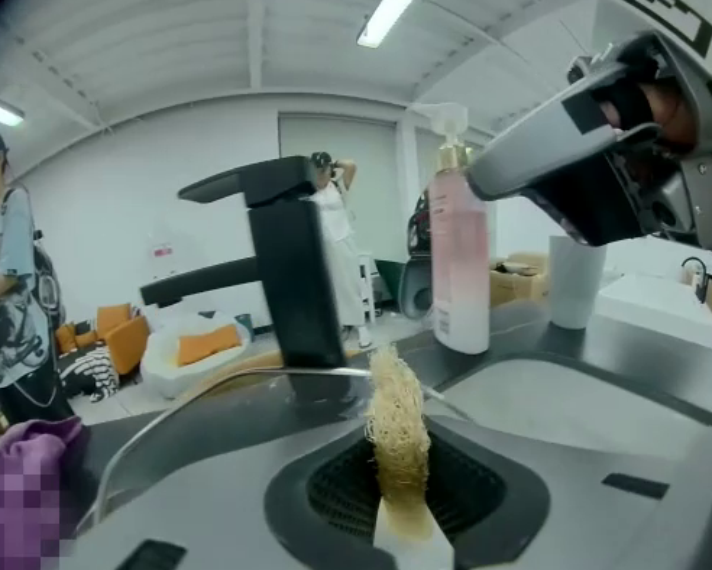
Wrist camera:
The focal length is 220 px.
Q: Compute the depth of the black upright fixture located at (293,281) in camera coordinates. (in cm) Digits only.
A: 14.8
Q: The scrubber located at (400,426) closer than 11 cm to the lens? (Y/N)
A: Y
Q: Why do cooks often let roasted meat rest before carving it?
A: Resting helps the meat hold on to more of its juices when it is cut.
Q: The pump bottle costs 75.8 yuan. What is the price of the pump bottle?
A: 75.8 yuan
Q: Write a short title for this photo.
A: Robot's View of a Sink Counter
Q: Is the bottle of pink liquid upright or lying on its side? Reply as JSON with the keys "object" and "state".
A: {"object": "bottle of pink liquid", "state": "upright"}
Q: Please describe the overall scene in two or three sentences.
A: A wide-angle view looks across a dark counter with a black faucet, a pump bottle of pink liquid and a pale cup, while a fibrous scrubber sticks up in the foreground. A grey and black robot part reaches in from the upper right, and a purple cloth lies at the lower left. Behind the counter is a white room with people standing, orange cushions and ceiling lights.
